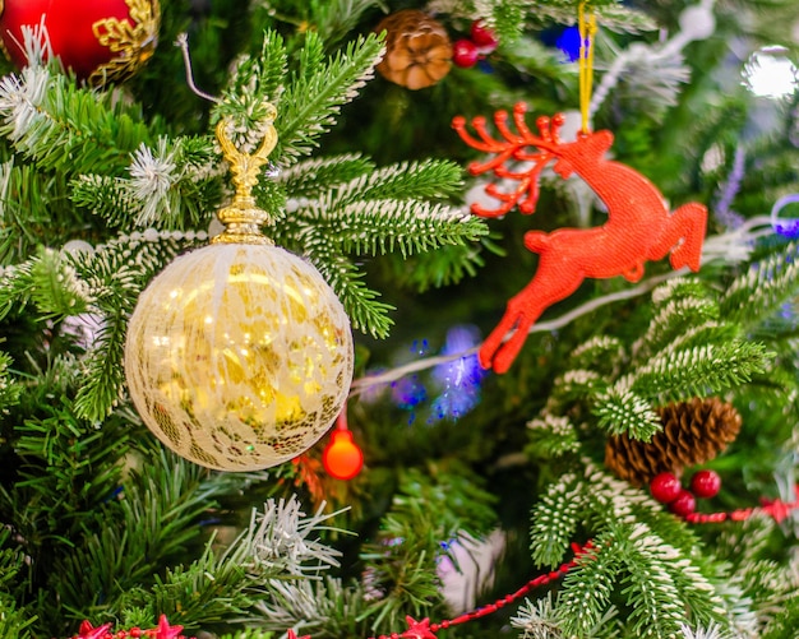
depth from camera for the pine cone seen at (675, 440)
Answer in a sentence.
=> The depth is 0.422 m.
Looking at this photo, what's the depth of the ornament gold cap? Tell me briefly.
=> 0.344 m or so.
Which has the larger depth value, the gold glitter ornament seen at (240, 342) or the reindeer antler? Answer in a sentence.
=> The reindeer antler is the more distant one.
